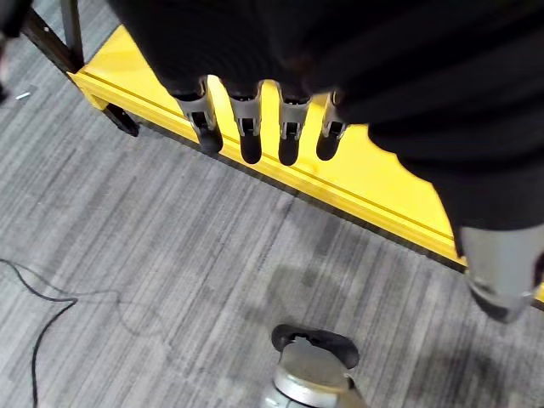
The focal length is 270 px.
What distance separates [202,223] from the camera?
2.126 ft

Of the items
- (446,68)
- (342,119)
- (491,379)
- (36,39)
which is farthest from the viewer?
(491,379)

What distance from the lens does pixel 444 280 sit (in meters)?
0.58

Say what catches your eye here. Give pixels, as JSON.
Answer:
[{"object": "shelf", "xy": [382, 196]}]

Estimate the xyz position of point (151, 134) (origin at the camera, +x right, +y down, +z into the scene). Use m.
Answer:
(-0.335, -0.224, 0.711)

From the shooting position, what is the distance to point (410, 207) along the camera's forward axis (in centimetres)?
41.7

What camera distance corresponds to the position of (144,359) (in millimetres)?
589

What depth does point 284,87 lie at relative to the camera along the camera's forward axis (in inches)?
3.92

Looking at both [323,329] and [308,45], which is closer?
[308,45]

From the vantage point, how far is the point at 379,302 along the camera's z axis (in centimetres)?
58.5

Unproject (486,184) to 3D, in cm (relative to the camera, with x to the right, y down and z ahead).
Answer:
(6.1, -1.0, 7.8)

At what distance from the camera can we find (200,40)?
0.237ft

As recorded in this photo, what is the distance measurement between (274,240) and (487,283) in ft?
1.68

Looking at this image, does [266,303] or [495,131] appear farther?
[266,303]

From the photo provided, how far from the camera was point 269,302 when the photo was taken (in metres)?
0.60

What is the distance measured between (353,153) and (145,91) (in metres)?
0.40

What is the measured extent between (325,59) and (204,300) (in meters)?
0.62
